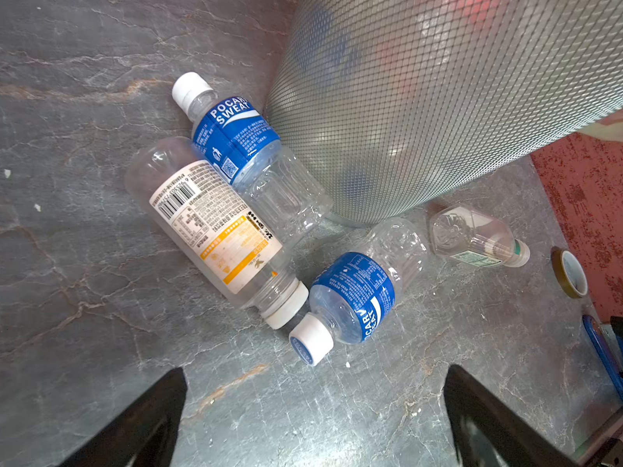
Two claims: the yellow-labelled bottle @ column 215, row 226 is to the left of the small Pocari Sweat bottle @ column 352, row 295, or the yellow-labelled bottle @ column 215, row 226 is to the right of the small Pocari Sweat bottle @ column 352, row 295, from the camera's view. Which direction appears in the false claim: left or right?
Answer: right
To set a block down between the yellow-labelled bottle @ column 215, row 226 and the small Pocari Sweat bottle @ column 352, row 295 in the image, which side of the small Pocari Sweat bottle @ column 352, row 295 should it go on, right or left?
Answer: left
